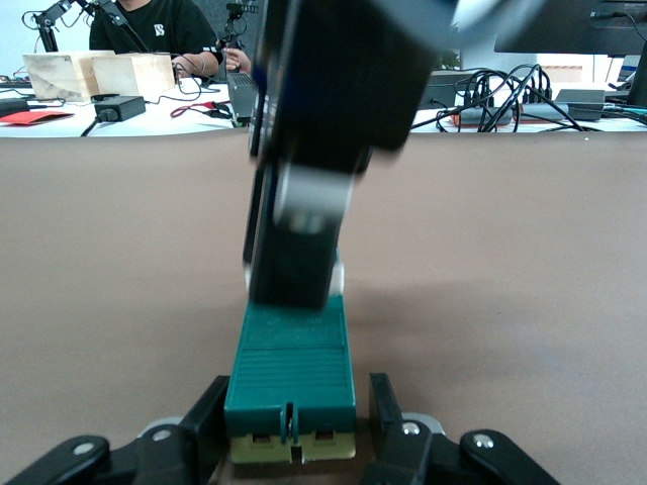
depth to the green block at (x=291, y=369)	135 mm
depth at the point at (x=188, y=331)	196 mm
distance from the point at (x=250, y=393) to the green block at (x=291, y=369)	16 mm
Euclidean distance the point at (x=416, y=204) to the point at (x=188, y=331)	220 mm
